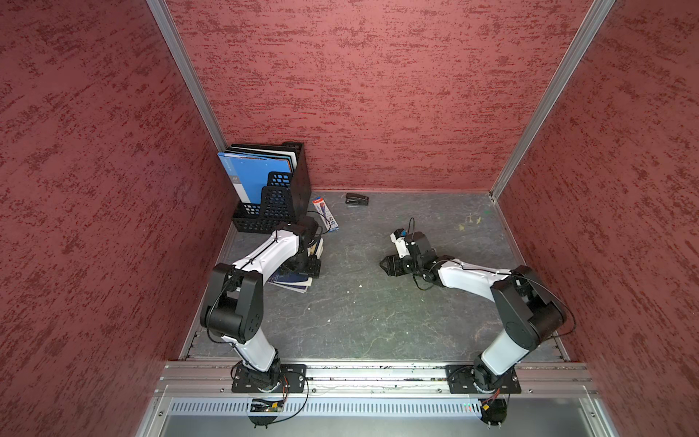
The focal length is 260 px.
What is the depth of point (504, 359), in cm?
58.8
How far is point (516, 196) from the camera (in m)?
1.126
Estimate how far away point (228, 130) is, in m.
1.026
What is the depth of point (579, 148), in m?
0.803
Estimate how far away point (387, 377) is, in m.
0.768
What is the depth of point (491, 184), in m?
1.241
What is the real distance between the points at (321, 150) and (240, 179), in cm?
33.5
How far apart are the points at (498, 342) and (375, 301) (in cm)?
41.2
